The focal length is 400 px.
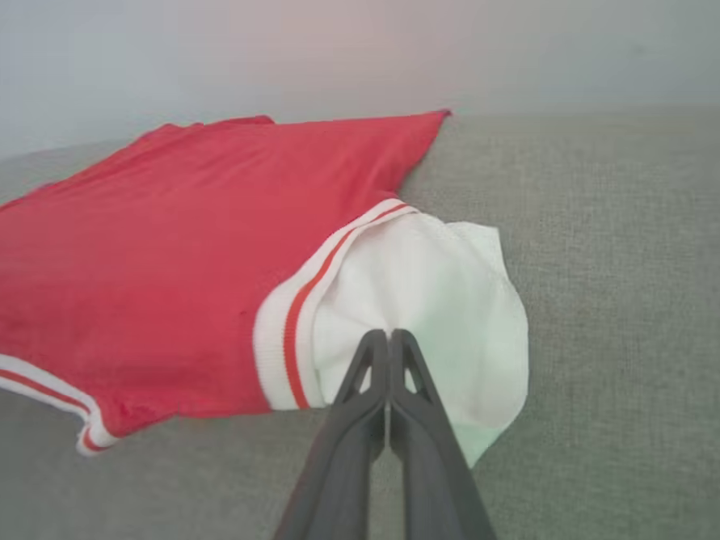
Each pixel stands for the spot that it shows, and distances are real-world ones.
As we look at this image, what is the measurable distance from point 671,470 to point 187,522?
8.14 inches

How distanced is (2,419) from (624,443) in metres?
0.331

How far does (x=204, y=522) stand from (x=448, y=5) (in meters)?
0.450

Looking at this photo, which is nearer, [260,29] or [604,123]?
[604,123]

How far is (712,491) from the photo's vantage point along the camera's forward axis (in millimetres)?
141

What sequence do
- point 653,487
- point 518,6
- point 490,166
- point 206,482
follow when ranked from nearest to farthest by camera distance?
point 653,487 → point 206,482 → point 490,166 → point 518,6

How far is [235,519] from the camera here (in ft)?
0.587

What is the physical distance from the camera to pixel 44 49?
21.23 inches

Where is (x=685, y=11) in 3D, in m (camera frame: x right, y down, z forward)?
(0.295, -0.235, 0.337)

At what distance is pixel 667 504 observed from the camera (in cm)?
14.2

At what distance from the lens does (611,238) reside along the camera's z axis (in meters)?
0.213

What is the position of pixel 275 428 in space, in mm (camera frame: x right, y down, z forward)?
(-40, 76, 196)

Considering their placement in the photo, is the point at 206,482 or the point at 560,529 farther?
the point at 206,482

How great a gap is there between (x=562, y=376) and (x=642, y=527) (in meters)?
0.062

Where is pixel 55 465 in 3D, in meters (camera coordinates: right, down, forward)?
(-0.161, 0.104, 0.216)

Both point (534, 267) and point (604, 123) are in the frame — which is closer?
point (534, 267)

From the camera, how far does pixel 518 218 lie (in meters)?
0.234

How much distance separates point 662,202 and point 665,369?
0.345 feet

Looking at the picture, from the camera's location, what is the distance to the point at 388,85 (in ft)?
1.545

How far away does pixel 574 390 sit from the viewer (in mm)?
172

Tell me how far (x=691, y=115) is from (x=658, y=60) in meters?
0.165

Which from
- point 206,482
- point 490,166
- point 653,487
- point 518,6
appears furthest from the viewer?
point 518,6

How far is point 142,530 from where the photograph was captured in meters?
0.187
